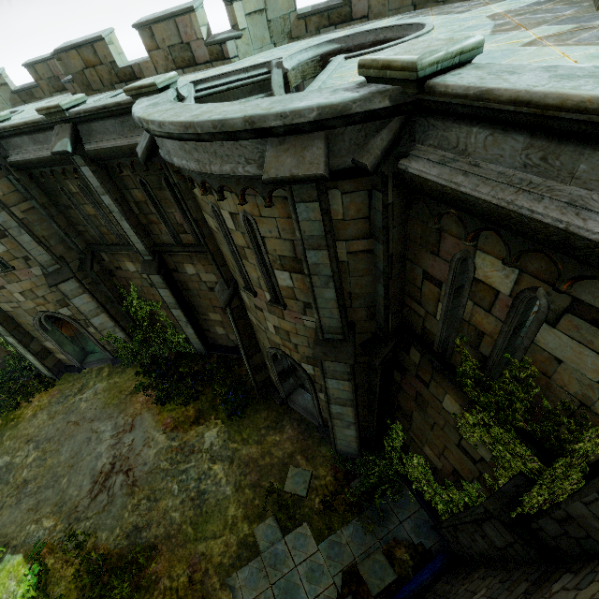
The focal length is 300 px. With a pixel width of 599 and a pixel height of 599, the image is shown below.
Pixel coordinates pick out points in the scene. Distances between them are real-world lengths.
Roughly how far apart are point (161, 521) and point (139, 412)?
469 centimetres

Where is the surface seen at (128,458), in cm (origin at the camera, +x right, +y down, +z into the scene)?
(-677, 629, 1188)

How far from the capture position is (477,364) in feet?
14.9

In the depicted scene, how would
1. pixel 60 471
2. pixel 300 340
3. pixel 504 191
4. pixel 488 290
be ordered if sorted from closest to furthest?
pixel 504 191, pixel 488 290, pixel 300 340, pixel 60 471

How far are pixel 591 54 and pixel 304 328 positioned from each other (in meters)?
6.29

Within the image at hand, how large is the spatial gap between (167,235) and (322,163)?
8.70m

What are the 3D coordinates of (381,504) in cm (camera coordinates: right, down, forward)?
(250, 625, 916)

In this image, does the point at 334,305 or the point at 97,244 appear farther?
the point at 97,244

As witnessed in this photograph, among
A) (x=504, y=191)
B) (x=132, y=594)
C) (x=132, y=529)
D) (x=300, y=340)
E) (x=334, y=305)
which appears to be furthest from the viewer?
(x=132, y=529)

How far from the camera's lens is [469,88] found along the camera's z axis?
9.17 ft

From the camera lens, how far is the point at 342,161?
4.01 m

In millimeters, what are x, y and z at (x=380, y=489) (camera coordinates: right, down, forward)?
(2519, 5898, 9320)

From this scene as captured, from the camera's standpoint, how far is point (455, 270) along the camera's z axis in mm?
4414

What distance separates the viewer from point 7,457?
1302cm

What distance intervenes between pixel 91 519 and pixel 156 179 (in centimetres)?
1170

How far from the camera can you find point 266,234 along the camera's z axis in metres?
5.79

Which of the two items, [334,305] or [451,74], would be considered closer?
[451,74]

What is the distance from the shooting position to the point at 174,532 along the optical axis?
9.80m

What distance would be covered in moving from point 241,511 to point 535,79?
12.3 metres

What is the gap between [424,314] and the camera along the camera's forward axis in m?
5.70

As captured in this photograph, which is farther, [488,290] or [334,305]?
[334,305]

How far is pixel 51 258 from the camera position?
11.9 meters

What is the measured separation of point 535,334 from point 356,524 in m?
8.29
